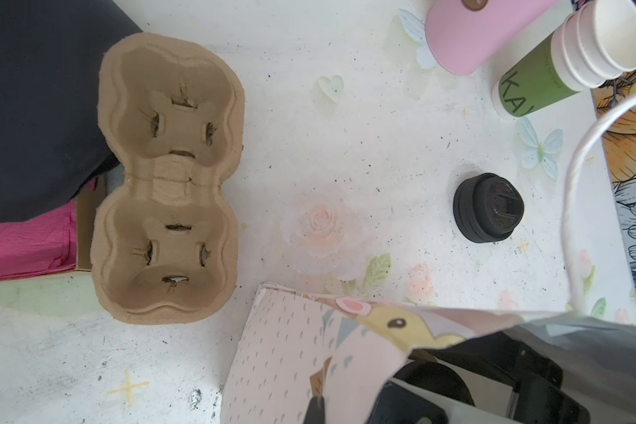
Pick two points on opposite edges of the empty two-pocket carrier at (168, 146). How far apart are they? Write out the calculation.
Physical size ~ 21.6 cm
Edge pixels: (161, 324), (173, 38)
Size in the image = sqrt((173 - 161)**2 + (324 - 38)**2) = 286 px
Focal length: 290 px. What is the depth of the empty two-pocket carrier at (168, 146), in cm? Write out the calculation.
Depth = focal length * physical size / size in the image = 290 * 21.6 / 286 = 21.9 cm
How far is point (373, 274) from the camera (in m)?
0.361
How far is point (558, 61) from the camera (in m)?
0.348
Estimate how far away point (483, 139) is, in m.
0.436
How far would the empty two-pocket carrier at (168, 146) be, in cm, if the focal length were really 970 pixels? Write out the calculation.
Depth = focal length * physical size / size in the image = 970 * 21.6 / 286 = 73.3 cm
